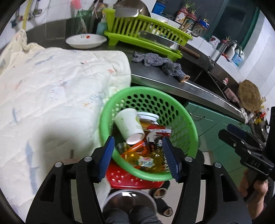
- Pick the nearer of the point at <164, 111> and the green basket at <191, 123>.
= green basket at <191, 123>
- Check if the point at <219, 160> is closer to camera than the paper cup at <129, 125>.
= No
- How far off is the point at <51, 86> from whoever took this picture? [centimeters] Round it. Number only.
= 17
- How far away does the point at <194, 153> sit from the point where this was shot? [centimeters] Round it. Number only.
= 24
